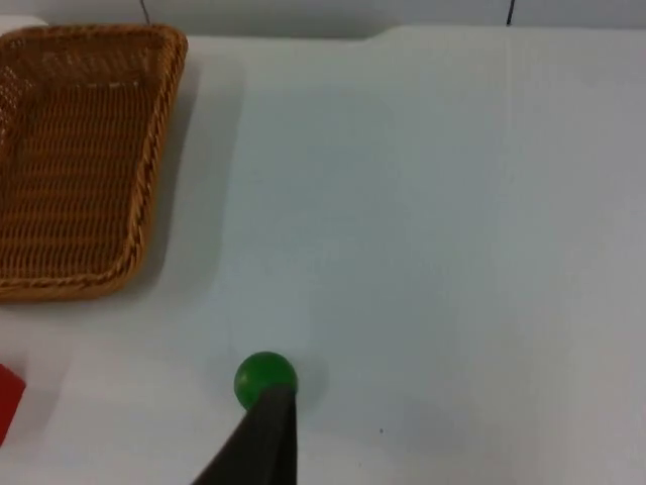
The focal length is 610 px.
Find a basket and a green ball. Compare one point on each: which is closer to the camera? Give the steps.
Basket: at (88, 91), depth ≈ 61.3 cm
Green ball: at (263, 369), depth ≈ 41.2 cm
Compare the depths: 41.2 < 61.3
Answer: green ball
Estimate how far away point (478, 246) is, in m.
0.496
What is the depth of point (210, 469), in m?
0.083
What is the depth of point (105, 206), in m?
0.529
